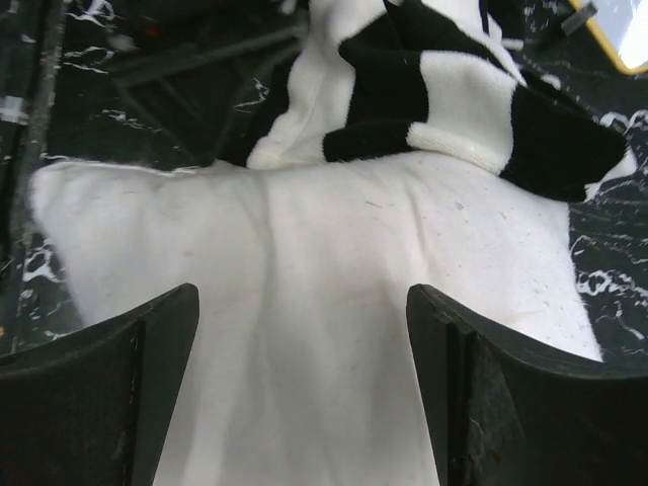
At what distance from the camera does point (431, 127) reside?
257 mm

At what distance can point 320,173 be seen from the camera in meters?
0.199

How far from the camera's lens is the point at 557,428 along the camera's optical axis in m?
0.062

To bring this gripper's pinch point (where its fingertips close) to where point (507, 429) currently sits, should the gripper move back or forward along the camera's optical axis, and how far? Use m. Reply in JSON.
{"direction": "back", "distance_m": 0.074}

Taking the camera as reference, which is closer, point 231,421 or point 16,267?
point 231,421

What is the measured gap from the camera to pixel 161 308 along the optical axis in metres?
0.115

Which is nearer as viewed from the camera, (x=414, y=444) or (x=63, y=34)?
(x=414, y=444)

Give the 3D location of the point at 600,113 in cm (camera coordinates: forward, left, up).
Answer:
(41.8, -29.3, 14.1)

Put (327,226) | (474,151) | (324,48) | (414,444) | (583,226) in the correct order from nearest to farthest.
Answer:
(414,444), (327,226), (474,151), (324,48), (583,226)

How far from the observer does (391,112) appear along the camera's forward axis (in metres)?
0.278

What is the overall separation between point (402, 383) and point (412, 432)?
0.060 feet

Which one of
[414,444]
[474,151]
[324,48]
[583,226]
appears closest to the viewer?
[414,444]

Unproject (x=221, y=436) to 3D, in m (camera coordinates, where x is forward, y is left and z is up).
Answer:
(0.151, 0.039, -0.072)

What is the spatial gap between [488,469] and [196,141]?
0.223m

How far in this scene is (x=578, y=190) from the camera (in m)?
0.240

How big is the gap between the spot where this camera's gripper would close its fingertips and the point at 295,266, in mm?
24

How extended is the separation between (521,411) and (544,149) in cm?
20.2

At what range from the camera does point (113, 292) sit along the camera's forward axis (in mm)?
175

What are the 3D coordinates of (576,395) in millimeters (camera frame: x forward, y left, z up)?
(56, -36, -21)

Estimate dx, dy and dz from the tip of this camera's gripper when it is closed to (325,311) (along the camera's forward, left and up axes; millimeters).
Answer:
(15, -8, -10)

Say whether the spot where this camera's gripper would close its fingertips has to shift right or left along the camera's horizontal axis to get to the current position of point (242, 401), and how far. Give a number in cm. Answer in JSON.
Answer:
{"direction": "left", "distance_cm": 2.4}

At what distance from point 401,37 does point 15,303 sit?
13.86 inches

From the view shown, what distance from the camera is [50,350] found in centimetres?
8.3

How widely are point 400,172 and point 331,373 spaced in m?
0.109

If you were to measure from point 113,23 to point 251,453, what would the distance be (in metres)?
0.356

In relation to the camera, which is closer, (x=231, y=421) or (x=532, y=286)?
(x=231, y=421)

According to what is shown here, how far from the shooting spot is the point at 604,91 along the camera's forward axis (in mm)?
420
